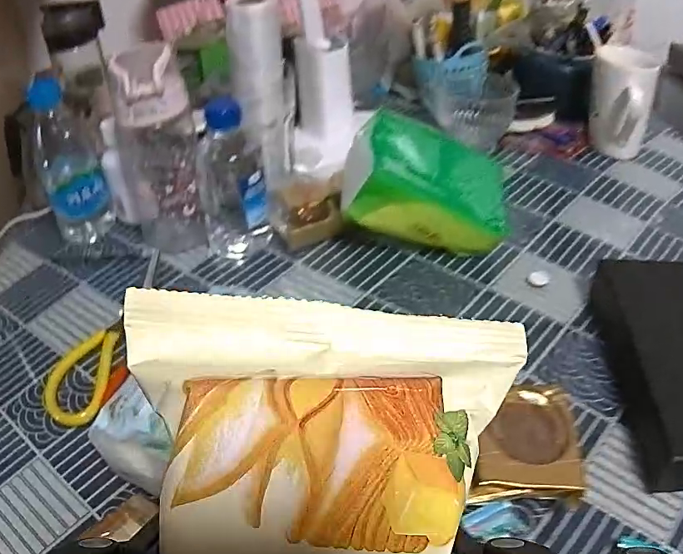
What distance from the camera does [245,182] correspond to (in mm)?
548

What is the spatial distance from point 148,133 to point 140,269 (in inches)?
5.40

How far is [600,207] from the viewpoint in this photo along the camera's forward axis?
2.090 feet

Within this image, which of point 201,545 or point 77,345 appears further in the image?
point 77,345

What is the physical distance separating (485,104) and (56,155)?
46.9 centimetres

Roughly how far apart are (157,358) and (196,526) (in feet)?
0.10

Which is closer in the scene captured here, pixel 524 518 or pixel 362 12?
pixel 524 518

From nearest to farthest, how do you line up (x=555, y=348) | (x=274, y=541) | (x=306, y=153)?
(x=274, y=541) < (x=555, y=348) < (x=306, y=153)

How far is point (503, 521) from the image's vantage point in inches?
14.01

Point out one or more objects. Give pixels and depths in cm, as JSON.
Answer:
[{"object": "bench", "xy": [568, 310], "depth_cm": 51.4}, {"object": "green tissue pack", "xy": [426, 185], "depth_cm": 53.8}, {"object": "toast packet", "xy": [318, 485], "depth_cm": 10.2}]

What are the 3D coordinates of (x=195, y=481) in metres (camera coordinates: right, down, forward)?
(-0.026, 0.036, 0.103)

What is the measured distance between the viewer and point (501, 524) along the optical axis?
1.163 feet

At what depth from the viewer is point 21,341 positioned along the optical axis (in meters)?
0.52

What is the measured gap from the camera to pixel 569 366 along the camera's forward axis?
0.47 m

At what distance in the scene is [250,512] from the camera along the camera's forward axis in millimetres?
101

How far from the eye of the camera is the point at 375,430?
0.11m

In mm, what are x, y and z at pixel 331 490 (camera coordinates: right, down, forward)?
(-1, 36, 102)

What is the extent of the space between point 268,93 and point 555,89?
0.39 metres
